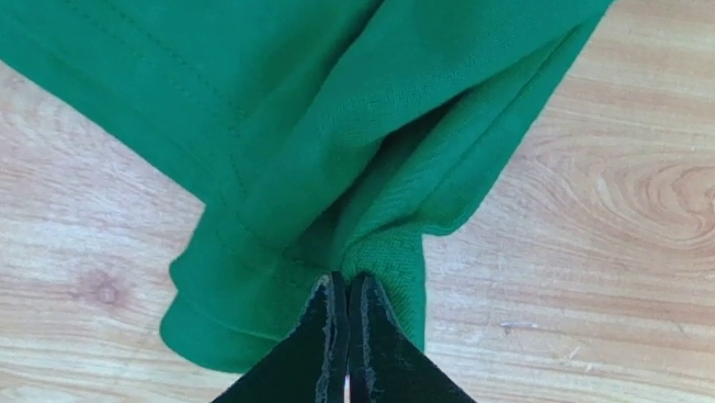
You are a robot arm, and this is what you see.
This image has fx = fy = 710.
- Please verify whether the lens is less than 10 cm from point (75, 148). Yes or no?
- No
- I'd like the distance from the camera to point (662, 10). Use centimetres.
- 22.3 cm
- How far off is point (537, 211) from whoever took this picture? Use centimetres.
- 22.8 cm
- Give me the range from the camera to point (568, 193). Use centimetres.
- 22.9 cm
